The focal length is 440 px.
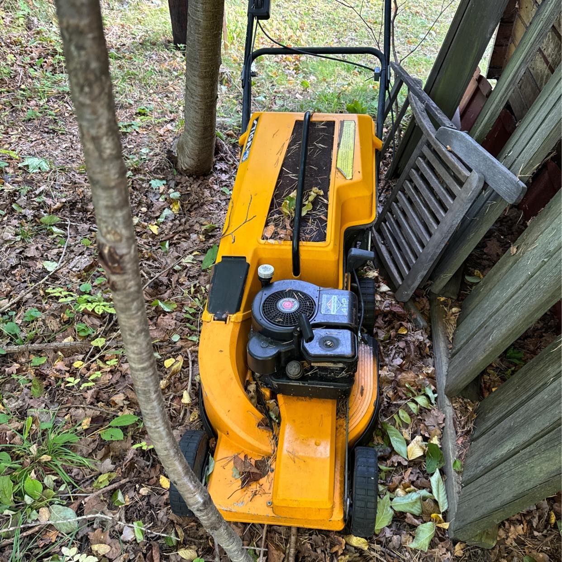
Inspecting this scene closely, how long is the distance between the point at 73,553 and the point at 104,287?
61.5 inches

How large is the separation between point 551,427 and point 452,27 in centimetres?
267

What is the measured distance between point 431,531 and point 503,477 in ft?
1.81

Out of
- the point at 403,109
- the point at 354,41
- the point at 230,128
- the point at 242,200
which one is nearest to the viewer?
the point at 242,200

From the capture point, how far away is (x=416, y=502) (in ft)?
6.70

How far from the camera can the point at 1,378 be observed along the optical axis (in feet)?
7.99

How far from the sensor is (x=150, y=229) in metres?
3.35

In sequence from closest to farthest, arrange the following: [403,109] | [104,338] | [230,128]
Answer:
[104,338], [403,109], [230,128]

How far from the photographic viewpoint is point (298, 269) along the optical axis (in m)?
2.07

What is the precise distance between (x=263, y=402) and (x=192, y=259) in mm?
1473

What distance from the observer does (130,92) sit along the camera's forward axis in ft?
15.5

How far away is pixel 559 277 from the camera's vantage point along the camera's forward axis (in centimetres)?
152

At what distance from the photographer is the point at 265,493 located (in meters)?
1.76

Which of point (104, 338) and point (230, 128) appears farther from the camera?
point (230, 128)

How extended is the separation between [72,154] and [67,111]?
29.6 inches

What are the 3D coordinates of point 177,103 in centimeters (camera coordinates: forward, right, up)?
(468, -110, 190)

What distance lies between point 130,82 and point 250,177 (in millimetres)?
3343

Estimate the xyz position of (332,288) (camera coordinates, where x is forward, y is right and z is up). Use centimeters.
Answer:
(196, 23, -4)

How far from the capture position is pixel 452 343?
2.48 meters

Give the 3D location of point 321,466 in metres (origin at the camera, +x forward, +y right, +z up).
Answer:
(1.72, 0.16, -0.73)

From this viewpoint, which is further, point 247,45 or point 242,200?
point 247,45

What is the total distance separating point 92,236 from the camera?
324 centimetres
